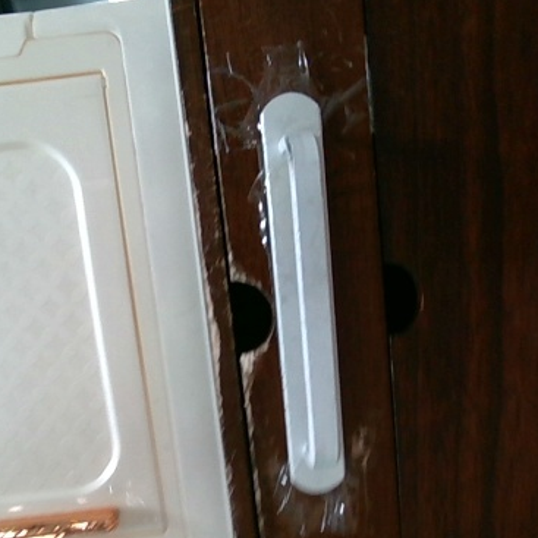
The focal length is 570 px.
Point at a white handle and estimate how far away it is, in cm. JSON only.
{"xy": [292, 123], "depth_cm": 28.8}
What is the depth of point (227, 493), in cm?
35.9
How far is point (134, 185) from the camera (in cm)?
31.8
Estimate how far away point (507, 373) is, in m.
0.331
